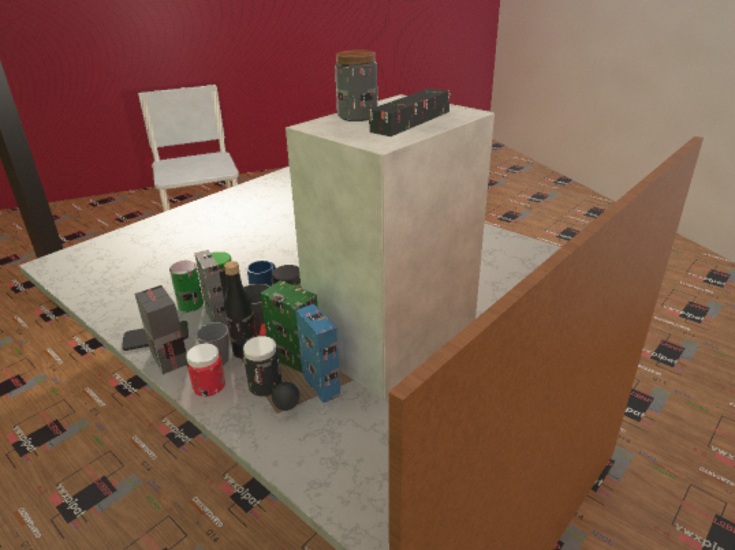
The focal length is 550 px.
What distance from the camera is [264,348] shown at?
1114 mm

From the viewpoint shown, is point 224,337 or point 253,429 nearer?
point 253,429

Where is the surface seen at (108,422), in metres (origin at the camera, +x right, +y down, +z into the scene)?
(-0.965, 0.549, 2.053)

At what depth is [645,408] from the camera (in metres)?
2.06

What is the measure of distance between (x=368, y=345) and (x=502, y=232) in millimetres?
837

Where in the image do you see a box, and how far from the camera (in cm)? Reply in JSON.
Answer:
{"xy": [211, 287], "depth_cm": 129.9}

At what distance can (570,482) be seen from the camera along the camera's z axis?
1.47 meters

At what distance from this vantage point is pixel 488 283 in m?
1.51

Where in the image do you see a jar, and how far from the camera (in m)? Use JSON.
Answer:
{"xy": [261, 365], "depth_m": 1.104}

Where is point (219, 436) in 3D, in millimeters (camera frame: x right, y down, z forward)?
(-286, 310, 1066)

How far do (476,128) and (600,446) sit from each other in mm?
1100

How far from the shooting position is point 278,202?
2.01 metres

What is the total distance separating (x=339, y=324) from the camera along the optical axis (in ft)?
3.76

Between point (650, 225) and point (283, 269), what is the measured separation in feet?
2.77

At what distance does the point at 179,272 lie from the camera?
1.36 metres

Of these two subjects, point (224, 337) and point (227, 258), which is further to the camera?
point (227, 258)

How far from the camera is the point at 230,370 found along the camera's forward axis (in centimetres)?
122.7

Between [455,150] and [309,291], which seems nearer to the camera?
[455,150]

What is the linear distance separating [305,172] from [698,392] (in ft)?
6.15
